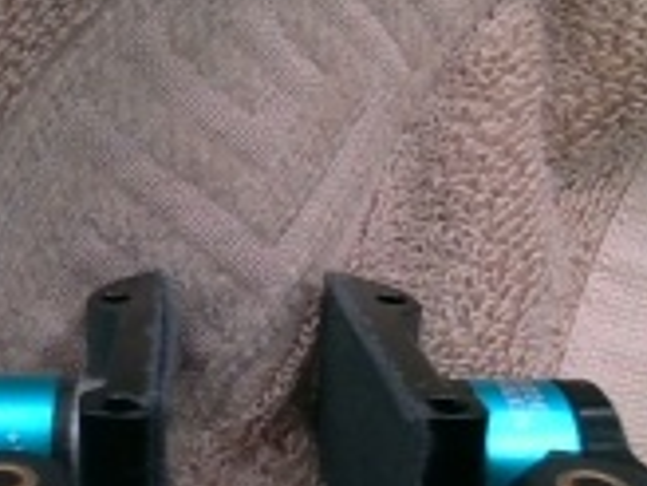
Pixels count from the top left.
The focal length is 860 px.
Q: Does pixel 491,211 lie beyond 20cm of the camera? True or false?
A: False.
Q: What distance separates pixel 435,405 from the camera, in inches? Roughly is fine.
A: 3
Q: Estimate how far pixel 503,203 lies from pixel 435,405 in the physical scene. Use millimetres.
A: 38
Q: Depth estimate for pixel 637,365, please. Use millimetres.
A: 109
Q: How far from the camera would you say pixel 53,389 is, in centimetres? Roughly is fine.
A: 8
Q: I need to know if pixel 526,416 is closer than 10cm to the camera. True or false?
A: True.
